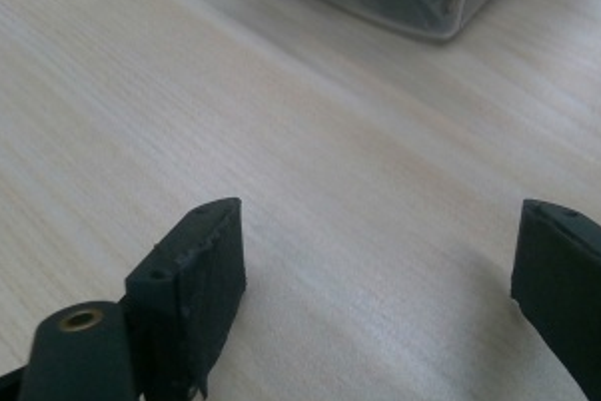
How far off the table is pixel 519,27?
0.0in
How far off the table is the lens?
4.1in
